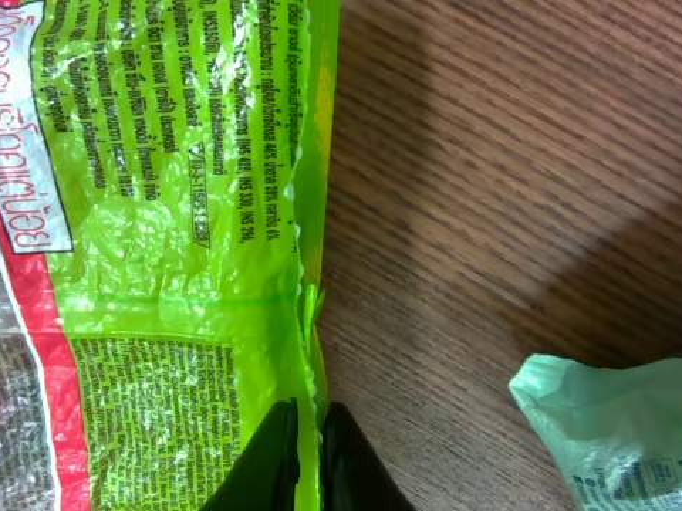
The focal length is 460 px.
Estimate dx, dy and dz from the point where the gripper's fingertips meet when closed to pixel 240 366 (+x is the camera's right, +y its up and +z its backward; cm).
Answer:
(-1.6, 1.0, -0.6)

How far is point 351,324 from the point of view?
114mm

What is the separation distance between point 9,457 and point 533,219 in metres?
0.140

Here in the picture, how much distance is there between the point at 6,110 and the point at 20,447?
8.2cm

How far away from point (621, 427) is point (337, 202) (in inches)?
2.84

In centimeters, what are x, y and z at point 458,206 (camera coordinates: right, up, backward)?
(2.6, 1.1, -10.6)

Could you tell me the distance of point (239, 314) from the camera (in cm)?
9.7

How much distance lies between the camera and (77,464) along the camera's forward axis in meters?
0.111

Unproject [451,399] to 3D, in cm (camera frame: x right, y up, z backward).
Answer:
(2.7, -3.6, -11.7)

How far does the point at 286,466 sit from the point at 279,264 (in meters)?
0.039

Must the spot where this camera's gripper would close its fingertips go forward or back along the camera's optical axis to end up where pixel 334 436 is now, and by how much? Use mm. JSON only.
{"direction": "back", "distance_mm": 19}

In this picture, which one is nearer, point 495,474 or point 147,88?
point 147,88

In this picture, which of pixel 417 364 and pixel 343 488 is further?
pixel 417 364

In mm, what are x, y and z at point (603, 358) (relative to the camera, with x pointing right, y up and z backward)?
(61, -24, -112)

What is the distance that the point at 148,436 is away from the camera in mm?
108

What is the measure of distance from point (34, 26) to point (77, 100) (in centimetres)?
1.6

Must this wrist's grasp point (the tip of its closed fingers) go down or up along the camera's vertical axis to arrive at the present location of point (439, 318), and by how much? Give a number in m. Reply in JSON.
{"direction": "up", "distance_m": 0.019}

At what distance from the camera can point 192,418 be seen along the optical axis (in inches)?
4.16

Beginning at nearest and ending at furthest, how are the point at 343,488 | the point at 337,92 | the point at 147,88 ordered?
the point at 343,488 → the point at 147,88 → the point at 337,92

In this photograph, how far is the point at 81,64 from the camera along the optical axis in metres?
0.079

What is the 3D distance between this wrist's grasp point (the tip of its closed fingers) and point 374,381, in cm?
2.7

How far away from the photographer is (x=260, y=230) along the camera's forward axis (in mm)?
91

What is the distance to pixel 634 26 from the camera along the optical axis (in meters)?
0.095

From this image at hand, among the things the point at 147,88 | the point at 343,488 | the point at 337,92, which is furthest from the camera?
the point at 337,92

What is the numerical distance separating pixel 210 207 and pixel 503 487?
0.102m

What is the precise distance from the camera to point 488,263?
0.108m
